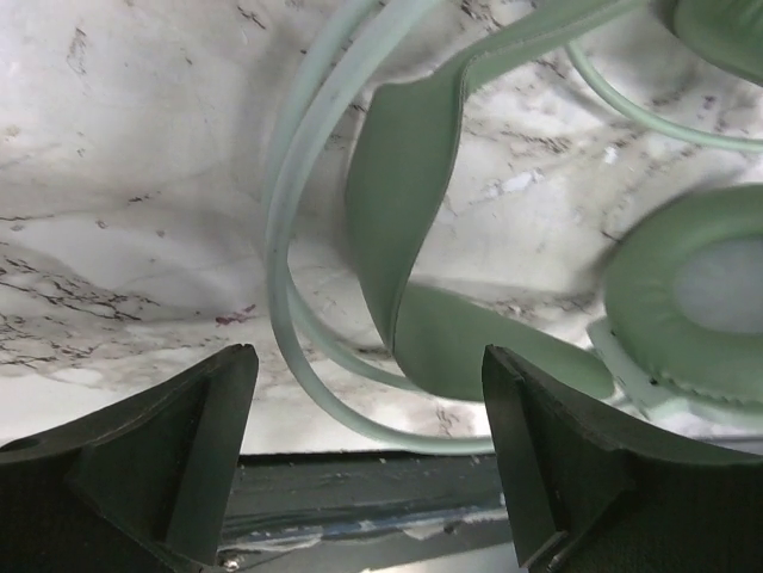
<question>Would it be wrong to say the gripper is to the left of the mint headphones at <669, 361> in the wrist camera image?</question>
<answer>No.</answer>
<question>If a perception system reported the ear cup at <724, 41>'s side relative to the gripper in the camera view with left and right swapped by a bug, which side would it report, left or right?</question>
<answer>Left.</answer>
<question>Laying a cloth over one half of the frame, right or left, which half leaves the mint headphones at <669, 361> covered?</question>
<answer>Right.</answer>
